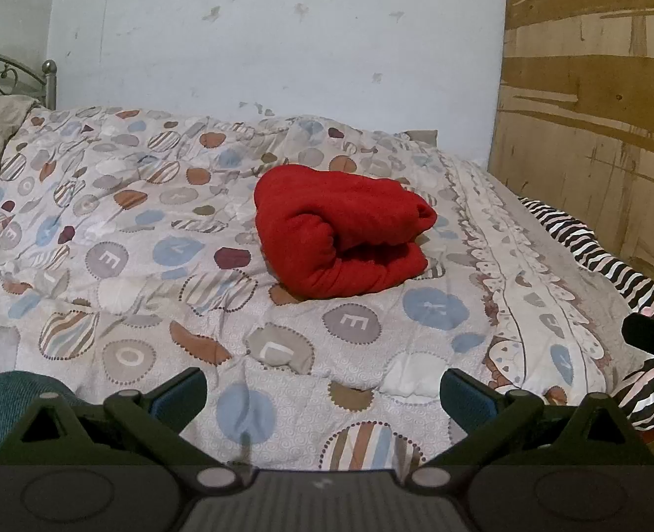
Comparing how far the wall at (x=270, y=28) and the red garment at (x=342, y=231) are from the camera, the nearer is the red garment.
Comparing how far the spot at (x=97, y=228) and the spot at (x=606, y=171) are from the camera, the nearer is the spot at (x=97, y=228).
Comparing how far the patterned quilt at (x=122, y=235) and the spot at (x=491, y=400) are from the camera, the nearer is the spot at (x=491, y=400).
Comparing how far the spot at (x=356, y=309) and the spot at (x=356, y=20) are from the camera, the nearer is the spot at (x=356, y=309).
